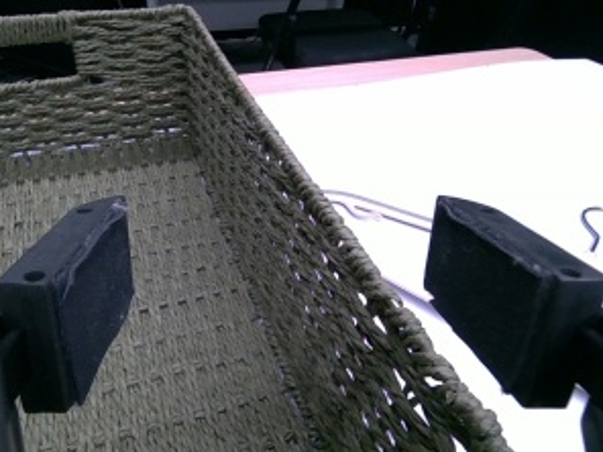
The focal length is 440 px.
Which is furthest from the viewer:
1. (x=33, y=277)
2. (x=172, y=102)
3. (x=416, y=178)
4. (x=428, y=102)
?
(x=428, y=102)

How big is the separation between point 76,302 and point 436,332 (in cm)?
25.2

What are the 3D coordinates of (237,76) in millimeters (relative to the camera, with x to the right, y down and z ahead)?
(-37, -86, 250)

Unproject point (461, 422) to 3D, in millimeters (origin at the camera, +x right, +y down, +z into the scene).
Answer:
(43, 54, 125)

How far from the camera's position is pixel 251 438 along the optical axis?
0.22 meters

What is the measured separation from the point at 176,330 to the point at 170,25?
0.773 feet

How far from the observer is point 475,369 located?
0.893ft

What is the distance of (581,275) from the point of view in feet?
0.26

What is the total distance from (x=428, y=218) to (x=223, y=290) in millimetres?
182

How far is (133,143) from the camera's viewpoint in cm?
37.9

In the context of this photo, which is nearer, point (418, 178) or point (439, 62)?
point (418, 178)

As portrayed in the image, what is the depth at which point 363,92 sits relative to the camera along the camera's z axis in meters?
0.52

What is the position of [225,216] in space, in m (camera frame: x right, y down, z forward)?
(-0.055, -0.007, 0.313)

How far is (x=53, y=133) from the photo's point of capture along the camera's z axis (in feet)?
1.14

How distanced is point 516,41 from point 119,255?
1228 millimetres

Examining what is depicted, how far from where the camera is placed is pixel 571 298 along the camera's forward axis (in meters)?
0.08

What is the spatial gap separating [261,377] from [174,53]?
0.26 metres

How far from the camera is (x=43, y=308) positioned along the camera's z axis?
67 mm

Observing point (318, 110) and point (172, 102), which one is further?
point (318, 110)

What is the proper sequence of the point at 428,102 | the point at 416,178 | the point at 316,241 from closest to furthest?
the point at 316,241
the point at 416,178
the point at 428,102

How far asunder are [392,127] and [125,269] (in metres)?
0.41

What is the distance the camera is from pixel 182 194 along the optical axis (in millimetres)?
343

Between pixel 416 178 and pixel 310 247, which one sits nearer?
pixel 310 247
